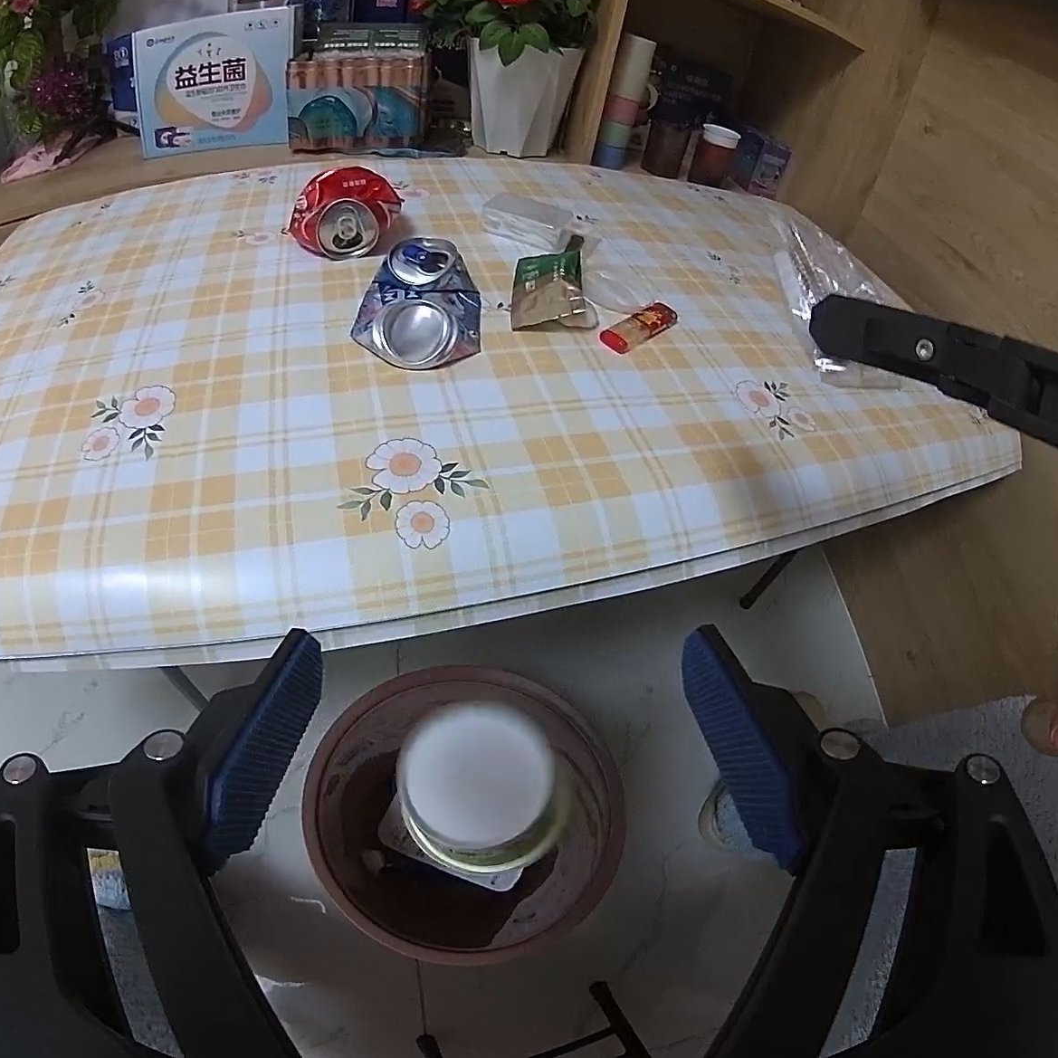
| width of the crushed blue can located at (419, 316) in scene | 0.087 meters. |
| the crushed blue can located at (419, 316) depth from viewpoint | 0.346 meters. |
